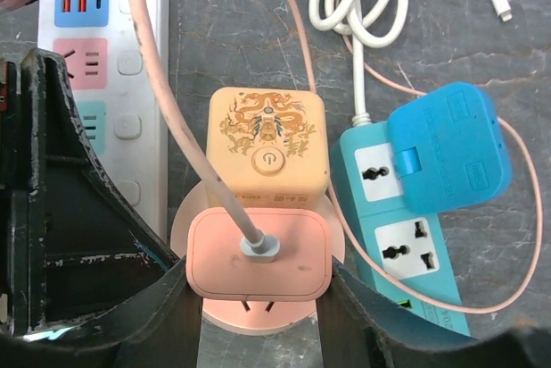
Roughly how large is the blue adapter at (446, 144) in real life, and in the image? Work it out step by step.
Physical span ≈ 6.4 cm
Edge pixels: (431, 92), (464, 206)
Span in the image = √((464 − 431)² + (206 − 92)²) = 119 px
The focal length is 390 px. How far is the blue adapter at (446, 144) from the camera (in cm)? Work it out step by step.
Depth = focal length × physical span / span in the image = 390 × 6.4 / 119 = 21.0 cm
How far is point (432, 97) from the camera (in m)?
0.207
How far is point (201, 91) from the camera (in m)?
0.271
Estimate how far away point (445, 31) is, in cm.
28.2
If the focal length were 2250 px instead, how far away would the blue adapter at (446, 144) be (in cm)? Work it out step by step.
Depth = focal length × physical span / span in the image = 2250 × 6.4 / 119 = 121.0 cm
